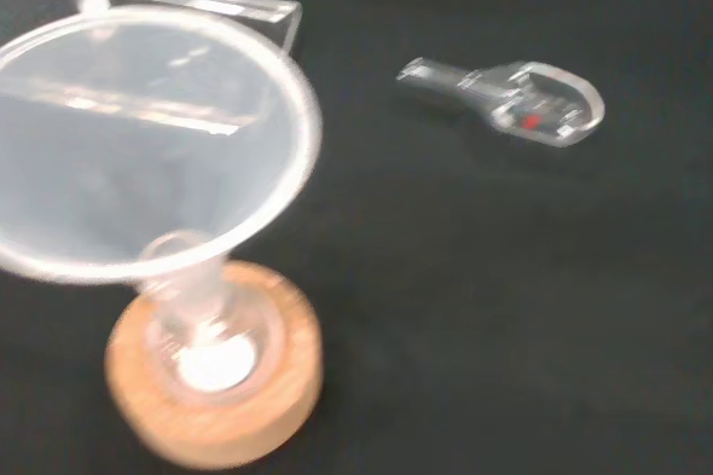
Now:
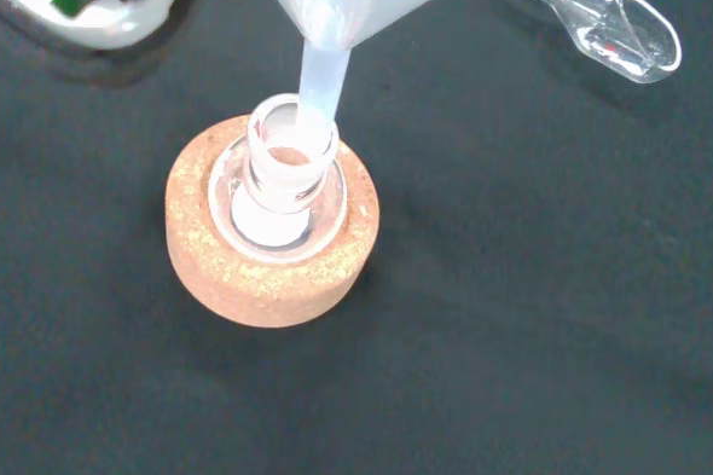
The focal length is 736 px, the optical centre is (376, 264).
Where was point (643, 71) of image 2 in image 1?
[564, 135]
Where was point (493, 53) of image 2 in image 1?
[418, 152]
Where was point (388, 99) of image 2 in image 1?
[323, 218]
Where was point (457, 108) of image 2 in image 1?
[390, 211]
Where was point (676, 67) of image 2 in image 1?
[597, 122]
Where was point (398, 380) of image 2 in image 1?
out of view
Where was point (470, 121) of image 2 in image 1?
[405, 220]
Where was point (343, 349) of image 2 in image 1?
[310, 470]
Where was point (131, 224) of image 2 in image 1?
[95, 392]
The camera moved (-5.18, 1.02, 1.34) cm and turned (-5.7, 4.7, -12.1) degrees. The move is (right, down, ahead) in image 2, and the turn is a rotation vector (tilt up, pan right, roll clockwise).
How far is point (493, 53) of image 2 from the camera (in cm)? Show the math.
Match in image 1: (418, 152)
Lens distortion: small
With the camera's turn undone = (418, 152) rotated by (5.7, -4.7, 12.1) degrees = (389, 82)
Disparity in x = 389 − 493 = -104 px
Pixels from centre = 389 − 376 = 13 px
Depth = (focal length × move right − pixels from centre × move ahead) / disparity = (736 × (-5.18) − 13 × 1.34) / (-104) = (-3812.48 − 17.42) / (-104) = -3829.9 / (-104) = 36.8 cm
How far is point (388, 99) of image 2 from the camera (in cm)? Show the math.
Match in image 1: (323, 218)
Lens distortion: small
With the camera's turn undone = (323, 218) rotated by (5.7, -4.7, 12.1) degrees = (280, 127)
Disparity in x = 280 − 388 = -108 px
Pixels from centre = 280 − 376 = -96 px
Depth = (focal length × move right − pixels from centre × move ahead) / disparity = (736 × (-5.18) − (-96) × 1.34) / (-108) = (-3812.48 − (-128.64)) / (-108) = -3683.84 / (-108) = 34.1 cm
